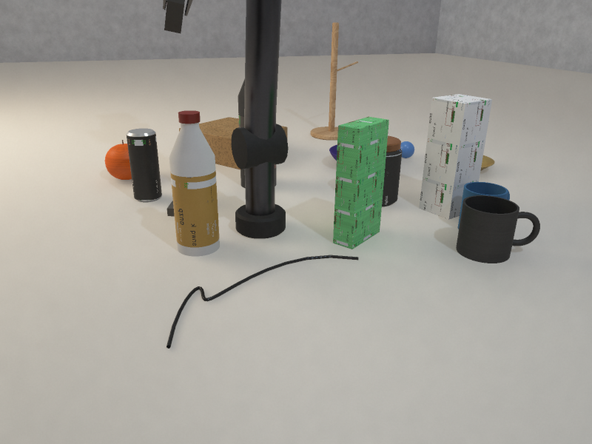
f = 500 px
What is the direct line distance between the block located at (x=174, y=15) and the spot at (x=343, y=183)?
55.9 cm
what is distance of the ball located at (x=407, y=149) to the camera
124.3 cm
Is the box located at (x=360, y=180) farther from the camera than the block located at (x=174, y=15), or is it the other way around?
The block
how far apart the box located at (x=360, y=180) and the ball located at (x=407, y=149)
54.4 cm
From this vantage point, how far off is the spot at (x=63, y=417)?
45.6 cm
